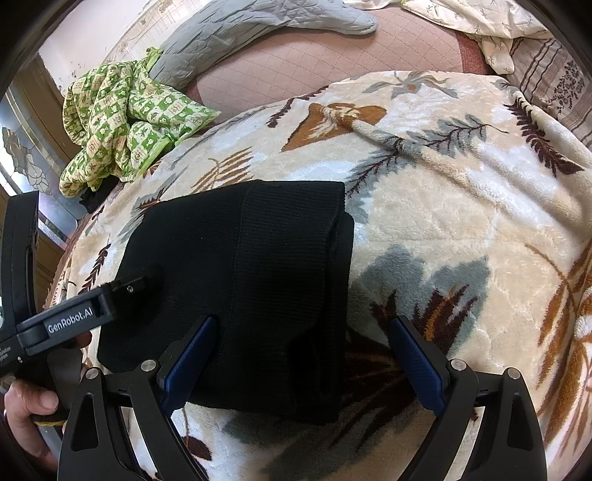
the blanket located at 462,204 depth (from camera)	5.1 in
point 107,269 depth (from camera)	10.3 in
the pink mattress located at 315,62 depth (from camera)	13.7 in
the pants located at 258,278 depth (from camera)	4.2 in
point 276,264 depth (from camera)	4.1 in
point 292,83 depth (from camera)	15.6 in
